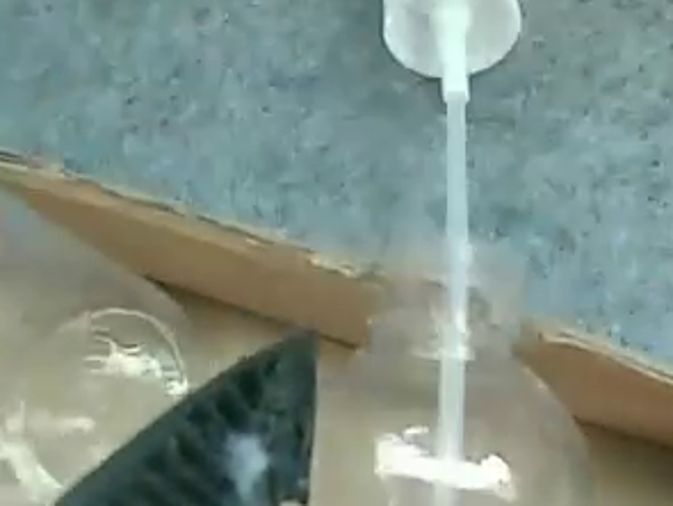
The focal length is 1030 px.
| pixel (512,156) camera depth | 185 millimeters |
| pixel (133,53) camera depth | 202 millimeters |
| pixel (541,71) range from camera | 188 millimeters |
| pixel (179,151) observed depth | 196 millimeters |
| pixel (69,71) camera distance | 203 millimeters |
| pixel (635,447) depth value | 166 millimeters |
| viewer distance to pixel (651,115) | 183 millimeters |
